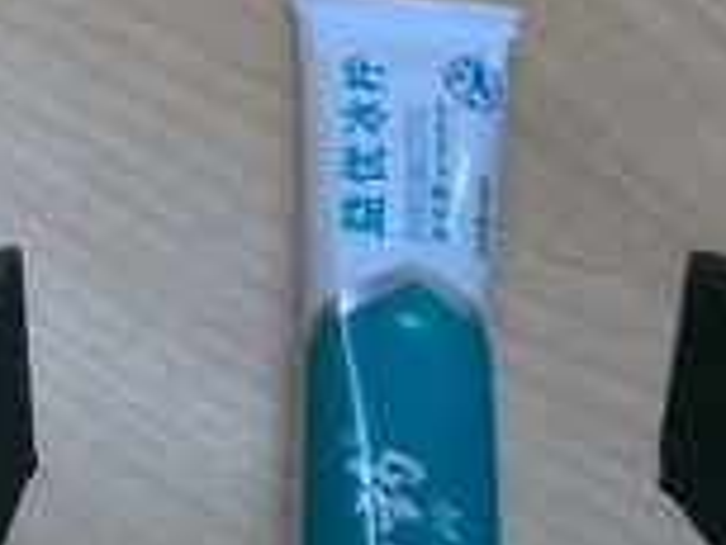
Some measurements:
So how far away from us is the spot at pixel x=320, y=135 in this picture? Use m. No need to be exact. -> I'd estimate 0.19 m.
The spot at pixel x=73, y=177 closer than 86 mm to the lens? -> No
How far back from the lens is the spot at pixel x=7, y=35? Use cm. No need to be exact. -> The spot at pixel x=7, y=35 sits about 20 cm away.
